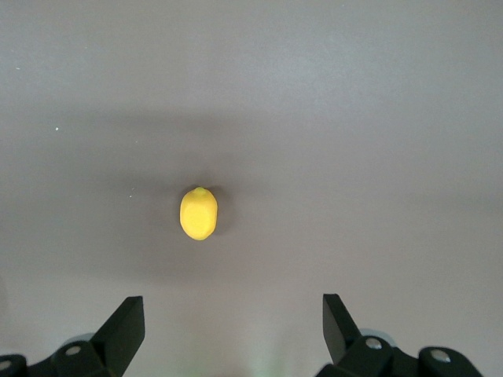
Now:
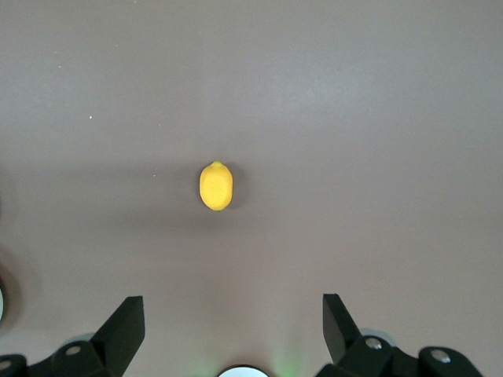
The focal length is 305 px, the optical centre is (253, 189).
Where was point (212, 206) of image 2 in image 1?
[194, 236]
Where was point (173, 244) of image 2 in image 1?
[151, 269]
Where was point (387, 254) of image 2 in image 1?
[380, 286]
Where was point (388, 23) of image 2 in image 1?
[402, 37]
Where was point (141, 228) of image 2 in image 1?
[116, 251]
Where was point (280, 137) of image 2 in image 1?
[272, 161]
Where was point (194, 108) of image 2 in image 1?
[175, 125]
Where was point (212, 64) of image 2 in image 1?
[197, 75]
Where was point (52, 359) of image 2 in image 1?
on the gripper
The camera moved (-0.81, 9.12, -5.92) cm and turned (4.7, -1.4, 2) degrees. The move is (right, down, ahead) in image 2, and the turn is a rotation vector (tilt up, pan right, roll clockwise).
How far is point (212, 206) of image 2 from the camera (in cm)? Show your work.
In image 1: (194, 236)
Lens distortion: small
Corrected for the turn = (194, 236) rotated by (-4.7, 1.4, -2) degrees = (203, 264)
Shift in y = 264 - 206 = 58 px
Pixels from centre = 264 - 189 = 75 px
Depth = (focal length * move down - pixels from centre * move ahead) / shift = (305 * 9.12 - 75 * (-5.92)) / 58 = (2781.6 - (-444)) / 58 = 3225.6 / 58 = 55.6 cm
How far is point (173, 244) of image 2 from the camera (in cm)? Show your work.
In image 1: (151, 269)
Lens distortion: small
Corrected for the turn = (151, 269) rotated by (-4.7, 1.4, -2) degrees = (160, 299)
Shift in y = 299 - 244 = 55 px
Pixels from centre = 299 - 189 = 110 px
Depth = (focal length * move down - pixels from centre * move ahead) / shift = (305 * 9.12 - 110 * (-5.92)) / 55 = (2781.6 - (-651.2)) / 55 = 3432.8 / 55 = 62.4 cm
